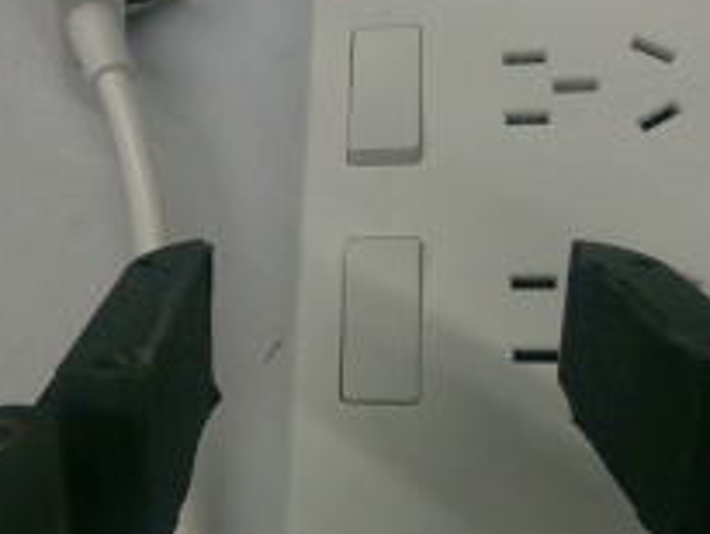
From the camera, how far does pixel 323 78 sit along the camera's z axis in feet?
0.49

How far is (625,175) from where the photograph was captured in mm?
136

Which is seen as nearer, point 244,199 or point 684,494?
point 684,494

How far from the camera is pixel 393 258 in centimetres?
13.7

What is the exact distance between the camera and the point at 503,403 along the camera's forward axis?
128 mm

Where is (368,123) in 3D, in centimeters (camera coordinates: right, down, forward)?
(0.3, -2.7, 14.4)

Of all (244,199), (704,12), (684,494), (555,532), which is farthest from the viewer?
(244,199)

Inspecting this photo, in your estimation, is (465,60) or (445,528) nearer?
(445,528)

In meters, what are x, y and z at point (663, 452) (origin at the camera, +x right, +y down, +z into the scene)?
(0.031, 0.019, 0.078)

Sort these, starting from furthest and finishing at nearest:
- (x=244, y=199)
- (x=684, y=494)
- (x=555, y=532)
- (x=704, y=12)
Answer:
(x=244, y=199), (x=704, y=12), (x=555, y=532), (x=684, y=494)

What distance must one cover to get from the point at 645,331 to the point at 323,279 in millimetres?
68

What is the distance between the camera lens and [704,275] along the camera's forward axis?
12.9 cm

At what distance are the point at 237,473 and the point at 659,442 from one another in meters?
0.10

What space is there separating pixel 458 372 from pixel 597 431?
1.62 inches

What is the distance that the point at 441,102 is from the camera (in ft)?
0.47

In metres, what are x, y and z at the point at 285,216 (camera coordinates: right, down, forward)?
(-0.016, -0.011, 0.169)

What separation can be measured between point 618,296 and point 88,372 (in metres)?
0.06

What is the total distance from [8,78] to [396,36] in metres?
0.10

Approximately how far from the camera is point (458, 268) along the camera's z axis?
0.443ft

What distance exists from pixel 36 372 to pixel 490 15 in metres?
0.12

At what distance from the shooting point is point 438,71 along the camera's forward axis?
0.15 meters

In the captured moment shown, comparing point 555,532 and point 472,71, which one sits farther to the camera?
point 472,71

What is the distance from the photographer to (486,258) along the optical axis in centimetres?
13.5
